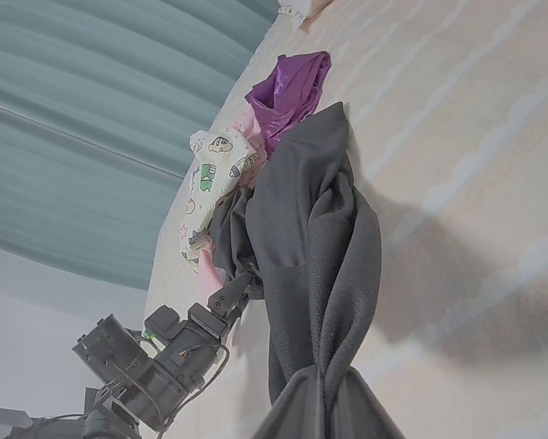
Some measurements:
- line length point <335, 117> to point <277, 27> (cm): 87.5
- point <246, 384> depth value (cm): 30.5
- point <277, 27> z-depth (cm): 90.2
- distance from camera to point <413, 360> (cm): 14.2
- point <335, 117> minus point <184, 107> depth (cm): -131.3
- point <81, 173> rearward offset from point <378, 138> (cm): 154.6
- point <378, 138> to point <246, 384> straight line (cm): 32.8
